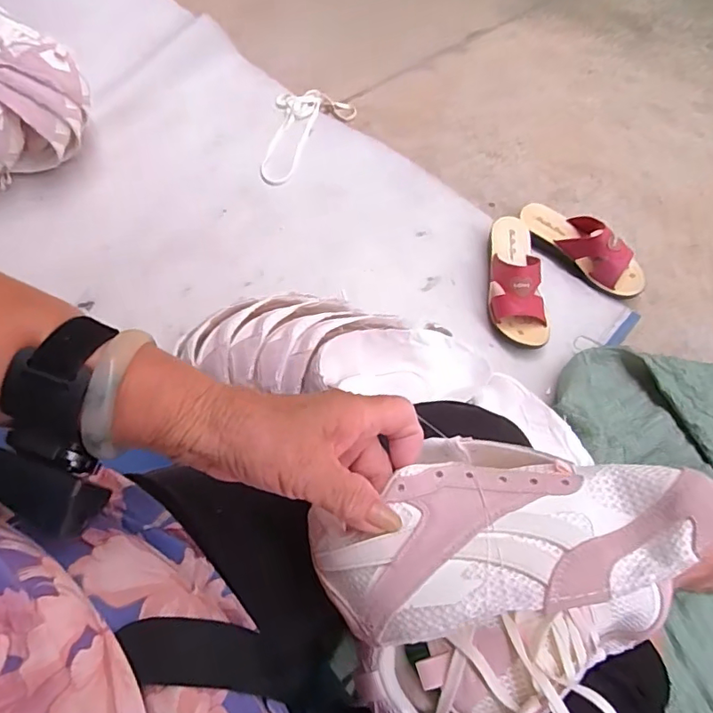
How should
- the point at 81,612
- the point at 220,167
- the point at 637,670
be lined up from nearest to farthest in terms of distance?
1. the point at 81,612
2. the point at 637,670
3. the point at 220,167

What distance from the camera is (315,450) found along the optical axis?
9.95 inches

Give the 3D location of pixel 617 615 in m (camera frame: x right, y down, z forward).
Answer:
(0.173, 0.172, 0.352)

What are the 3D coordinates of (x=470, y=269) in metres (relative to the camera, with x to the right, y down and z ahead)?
(0.187, -0.142, 0.870)

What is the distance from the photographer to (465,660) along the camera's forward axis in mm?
321

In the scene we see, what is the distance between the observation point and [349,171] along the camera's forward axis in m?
0.97

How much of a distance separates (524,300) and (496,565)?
1.969 ft

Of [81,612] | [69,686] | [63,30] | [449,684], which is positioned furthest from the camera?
[63,30]

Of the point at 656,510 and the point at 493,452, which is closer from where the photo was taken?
the point at 656,510

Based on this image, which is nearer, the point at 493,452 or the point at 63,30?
the point at 493,452

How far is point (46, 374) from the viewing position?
0.796ft

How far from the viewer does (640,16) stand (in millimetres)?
1170

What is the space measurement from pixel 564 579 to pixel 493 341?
61.8cm

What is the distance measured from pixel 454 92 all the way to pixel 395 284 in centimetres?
46.3

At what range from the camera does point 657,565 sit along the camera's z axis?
25.0cm

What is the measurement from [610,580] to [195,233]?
0.83 meters

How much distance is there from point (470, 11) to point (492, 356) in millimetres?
816

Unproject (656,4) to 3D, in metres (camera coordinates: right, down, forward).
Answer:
(0.671, -0.789, 1.188)

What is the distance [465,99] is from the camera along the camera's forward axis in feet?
3.45

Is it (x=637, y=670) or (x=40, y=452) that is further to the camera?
(x=637, y=670)

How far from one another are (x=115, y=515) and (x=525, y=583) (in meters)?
0.25

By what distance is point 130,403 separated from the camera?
0.24 metres

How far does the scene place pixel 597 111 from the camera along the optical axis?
1040 millimetres
